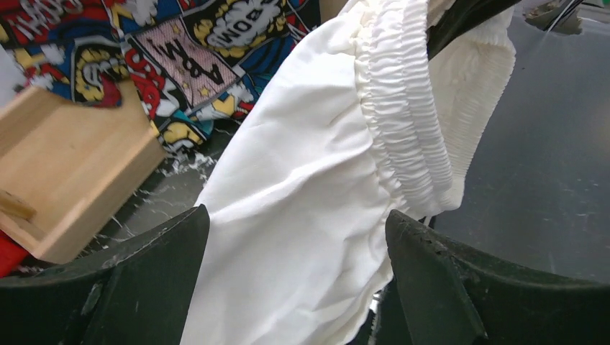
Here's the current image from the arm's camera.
What's the camera's distance to the surface at 352,90? Give it in m. Digits only.
Answer: 0.159
dist the surface at 352,90 to the surface at 190,187? Give it in m. Digits only.
Answer: 0.374
Pick the nearer of the surface at 460,210 and the surface at 324,267.
Answer: surface at 324,267
So how far is the surface at 512,233 from the surface at 289,259? Give it in m. Digits only.
Answer: 0.421
How long would a straight line from the surface at 576,165 to the surface at 324,267 be? Give it in m. Digits only.
Answer: 0.548
When you look at this photo, can you tell me which of the two, the surface at 512,233 or the surface at 289,259, is positioned farther away from the camera that took it?
Answer: surface at 512,233
